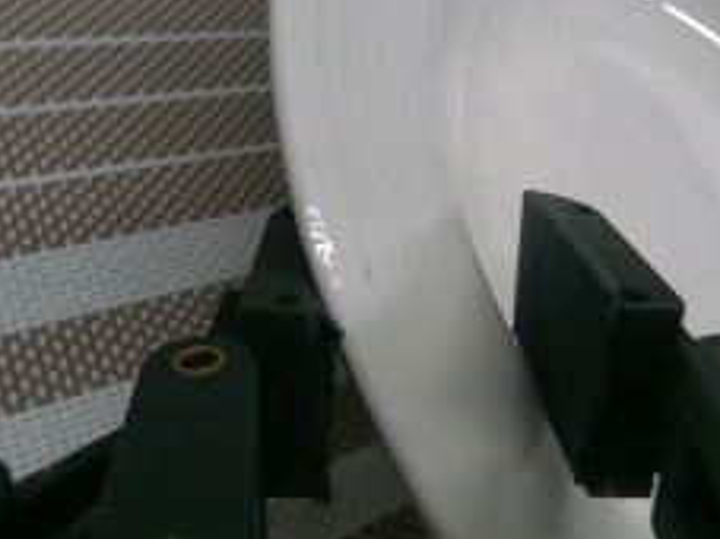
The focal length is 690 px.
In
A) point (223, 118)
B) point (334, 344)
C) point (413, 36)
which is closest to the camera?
point (334, 344)

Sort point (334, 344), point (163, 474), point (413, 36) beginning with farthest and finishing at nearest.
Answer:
point (413, 36)
point (334, 344)
point (163, 474)

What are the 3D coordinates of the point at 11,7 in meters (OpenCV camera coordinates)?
(-0.061, -0.046, 0.117)

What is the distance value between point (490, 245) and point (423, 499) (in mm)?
61

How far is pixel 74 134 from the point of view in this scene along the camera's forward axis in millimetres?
114

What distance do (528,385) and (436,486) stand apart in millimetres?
23

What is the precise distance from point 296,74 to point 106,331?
51mm

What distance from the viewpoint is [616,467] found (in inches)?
2.98

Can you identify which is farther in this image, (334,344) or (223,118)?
(223,118)

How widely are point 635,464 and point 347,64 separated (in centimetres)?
5.9

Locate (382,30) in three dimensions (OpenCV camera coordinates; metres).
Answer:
(0.003, -0.034, 0.096)

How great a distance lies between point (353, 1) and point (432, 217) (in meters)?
0.032

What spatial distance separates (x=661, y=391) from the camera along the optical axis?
0.242 ft

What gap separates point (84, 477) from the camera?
6.6 centimetres

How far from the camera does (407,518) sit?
0.117 metres

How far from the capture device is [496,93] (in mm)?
147

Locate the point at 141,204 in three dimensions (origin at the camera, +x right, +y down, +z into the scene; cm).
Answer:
(-3.7, -1.1, 11.5)

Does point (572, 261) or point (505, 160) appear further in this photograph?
point (505, 160)

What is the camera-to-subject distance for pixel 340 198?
8.2 cm

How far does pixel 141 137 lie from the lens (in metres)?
0.119

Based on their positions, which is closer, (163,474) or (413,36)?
(163,474)

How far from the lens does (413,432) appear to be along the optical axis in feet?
0.248

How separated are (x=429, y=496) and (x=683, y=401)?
0.028 m
